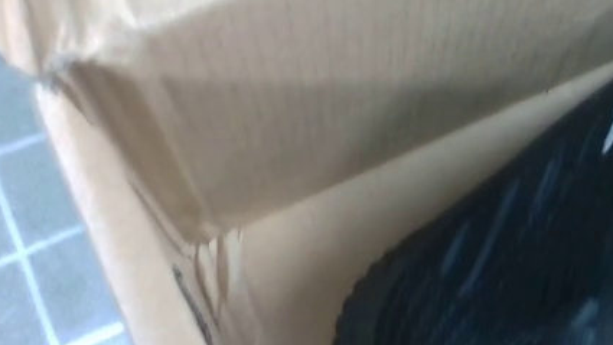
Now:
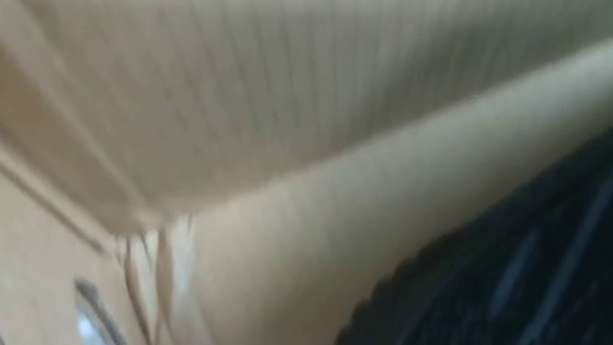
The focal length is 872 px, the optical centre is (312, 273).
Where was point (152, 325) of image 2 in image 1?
[215, 304]
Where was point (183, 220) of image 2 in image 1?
[234, 231]
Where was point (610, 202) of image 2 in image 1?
[515, 199]
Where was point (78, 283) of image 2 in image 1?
[171, 266]
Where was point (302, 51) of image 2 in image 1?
[314, 110]
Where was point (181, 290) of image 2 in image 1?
[234, 279]
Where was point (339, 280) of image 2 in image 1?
[344, 269]
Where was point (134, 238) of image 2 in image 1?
[201, 244]
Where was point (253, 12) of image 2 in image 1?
[284, 87]
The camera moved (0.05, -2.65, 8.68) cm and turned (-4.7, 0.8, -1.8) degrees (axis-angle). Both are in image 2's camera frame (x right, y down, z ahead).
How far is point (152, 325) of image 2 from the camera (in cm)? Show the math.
Same point in image 1: (215, 304)
Lens distortion: small
Without the rotation = (215, 304) rotated by (4.7, -0.8, 1.8) degrees = (203, 229)
Parallax in y = 229 - 325 = -96 px
Pixels from centre = 229 - 273 = -44 px
Depth = (focal length · move down - pixels from centre · move ahead) / parallax = (872 · (-2.65) - (-44) · 8.68) / (-96) = (-2310.8 - (-381.92)) / (-96) = -1928.88 / (-96) = 20.1 cm
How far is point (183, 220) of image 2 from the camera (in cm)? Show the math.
Same point in image 1: (234, 231)
Lens distortion: small
Without the rotation = (234, 231) rotated by (4.7, -0.8, 1.8) degrees = (224, 156)
Parallax in y = 156 - 220 = -64 px
Pixels from centre = 156 - 273 = -117 px
Depth = (focal length · move down - pixels from centre · move ahead) / parallax = (872 · (-2.65) - (-117) · 8.68) / (-64) = (-2310.8 - (-1015.56)) / (-64) = -1295.24 / (-64) = 20.2 cm
